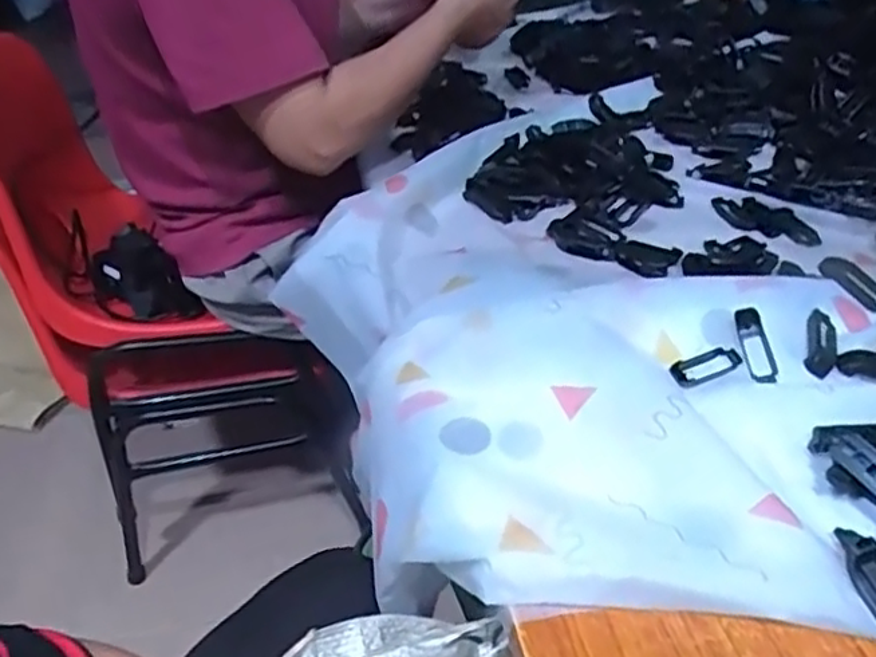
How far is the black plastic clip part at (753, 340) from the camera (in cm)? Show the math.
Edges: (742, 308), (767, 383)
Real size ≈ 5.3 cm
Size in the image = √((767 - 742)² + (383 - 308)²) = 79 px
Focal length ≈ 770 px
Distance = focal length × real size / size in the image = 770 × 5.3 / 79 = 51.7 cm
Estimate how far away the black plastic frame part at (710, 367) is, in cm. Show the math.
Edges: (672, 377), (739, 355)
Real size ≈ 4.7 cm
Size in the image = √((739 - 672)² + (377 - 355)²) = 71 px
Distance = focal length × real size / size in the image = 770 × 4.7 / 71 = 51.0 cm
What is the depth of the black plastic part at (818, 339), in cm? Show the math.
Edges: (823, 312), (819, 378)
Real size ≈ 4.5 cm
Size in the image = √((823 - 819)² + (378 - 312)²) = 66 px
Distance = focal length × real size / size in the image = 770 × 4.5 / 66 = 52.5 cm
